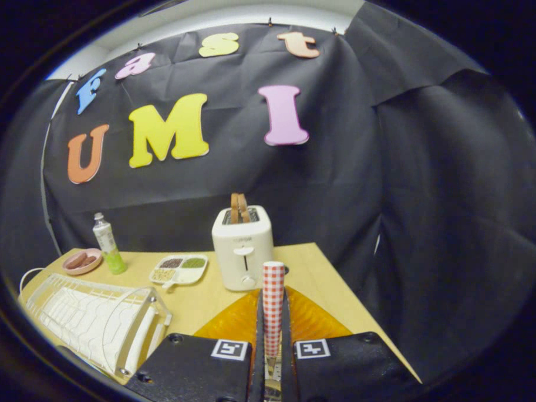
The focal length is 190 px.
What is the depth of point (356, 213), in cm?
71.3
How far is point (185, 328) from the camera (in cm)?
26.9
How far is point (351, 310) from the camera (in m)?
0.312
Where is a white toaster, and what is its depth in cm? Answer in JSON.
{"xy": [243, 241], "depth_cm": 35.3}
